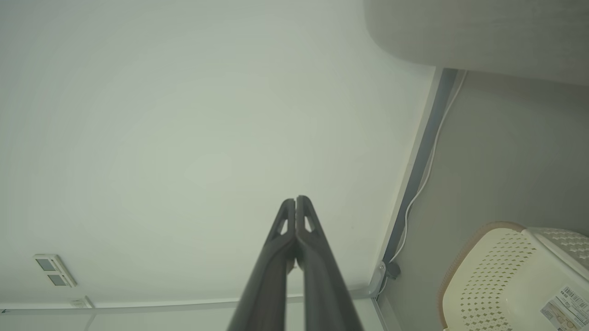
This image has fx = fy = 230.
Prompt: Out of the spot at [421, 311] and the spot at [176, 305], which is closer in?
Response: The spot at [421, 311]

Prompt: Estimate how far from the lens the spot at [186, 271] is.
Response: 34.1 inches

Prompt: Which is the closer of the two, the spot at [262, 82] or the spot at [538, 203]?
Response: The spot at [538, 203]

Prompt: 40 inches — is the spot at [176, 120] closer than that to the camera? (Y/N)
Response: Y

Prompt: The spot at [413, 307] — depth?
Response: 31.9 inches

